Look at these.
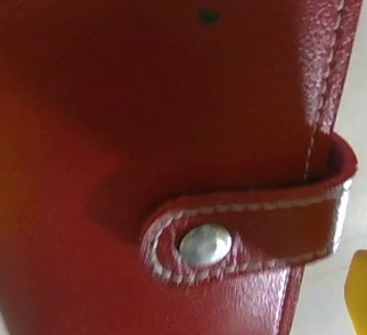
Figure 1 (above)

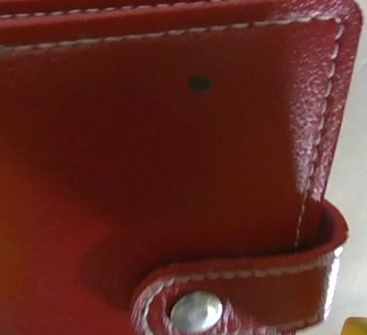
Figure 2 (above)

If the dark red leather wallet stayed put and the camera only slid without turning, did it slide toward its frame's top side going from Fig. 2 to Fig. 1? No
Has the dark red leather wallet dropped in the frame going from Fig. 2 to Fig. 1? No
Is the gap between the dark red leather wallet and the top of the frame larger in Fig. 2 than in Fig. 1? Yes
